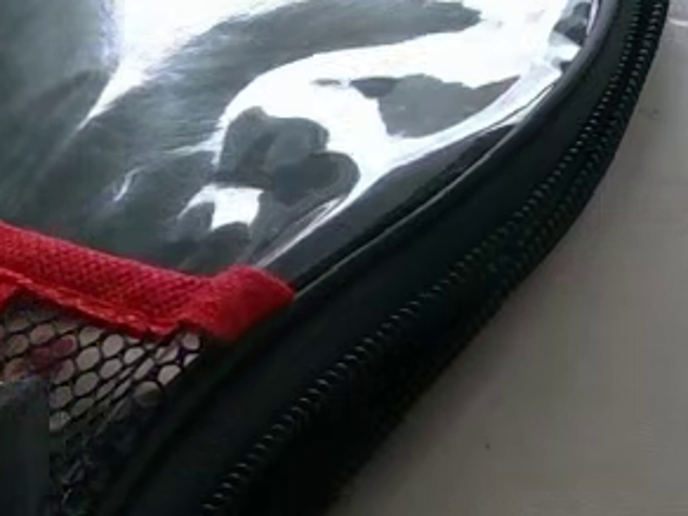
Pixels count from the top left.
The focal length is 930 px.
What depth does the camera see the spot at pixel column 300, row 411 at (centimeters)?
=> 11.8 cm
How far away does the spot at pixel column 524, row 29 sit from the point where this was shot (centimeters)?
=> 15.1 cm
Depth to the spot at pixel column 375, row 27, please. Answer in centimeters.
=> 16.0 cm
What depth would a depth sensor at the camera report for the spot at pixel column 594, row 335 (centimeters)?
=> 13.0 cm
